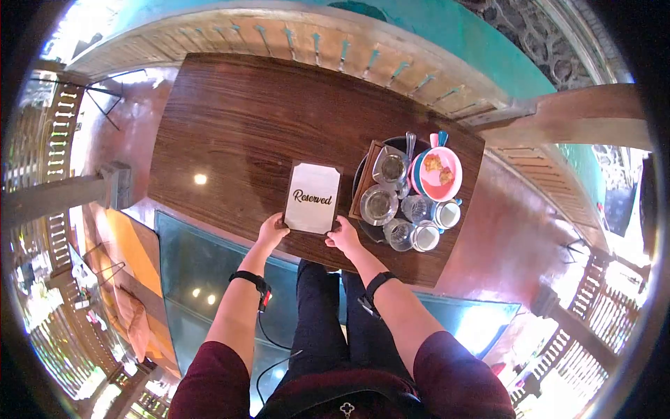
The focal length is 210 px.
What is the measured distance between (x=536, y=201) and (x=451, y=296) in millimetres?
1076

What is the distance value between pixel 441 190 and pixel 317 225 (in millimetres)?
384

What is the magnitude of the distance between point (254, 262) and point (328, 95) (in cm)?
50.4

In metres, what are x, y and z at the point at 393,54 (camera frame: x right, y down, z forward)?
(0.176, -0.424, 0.462)

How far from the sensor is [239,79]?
0.561 meters

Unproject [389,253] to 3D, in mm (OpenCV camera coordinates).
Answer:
(192, 147, 664)

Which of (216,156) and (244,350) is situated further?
(216,156)

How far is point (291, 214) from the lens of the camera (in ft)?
1.884

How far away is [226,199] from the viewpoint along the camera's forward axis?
61.7 cm

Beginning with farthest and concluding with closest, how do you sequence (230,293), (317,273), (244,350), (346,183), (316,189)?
(317,273) → (346,183) → (316,189) → (230,293) → (244,350)

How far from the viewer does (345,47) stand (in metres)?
0.500

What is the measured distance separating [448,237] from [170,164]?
1.012 meters

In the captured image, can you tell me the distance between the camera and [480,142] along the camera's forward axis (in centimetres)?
63.2

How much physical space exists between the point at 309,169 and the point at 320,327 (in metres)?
0.512

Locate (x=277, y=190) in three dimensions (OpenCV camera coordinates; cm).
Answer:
(-15.9, -5.3, 62.9)

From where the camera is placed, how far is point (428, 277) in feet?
2.248

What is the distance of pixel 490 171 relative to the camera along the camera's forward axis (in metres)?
1.016

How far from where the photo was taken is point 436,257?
674 millimetres

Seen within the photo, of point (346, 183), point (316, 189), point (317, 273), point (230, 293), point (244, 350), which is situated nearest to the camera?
point (244, 350)

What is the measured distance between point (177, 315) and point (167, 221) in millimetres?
781

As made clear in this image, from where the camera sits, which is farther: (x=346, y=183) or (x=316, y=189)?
(x=346, y=183)

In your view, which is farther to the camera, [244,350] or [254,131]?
[254,131]

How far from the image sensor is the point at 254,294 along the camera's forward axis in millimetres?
377
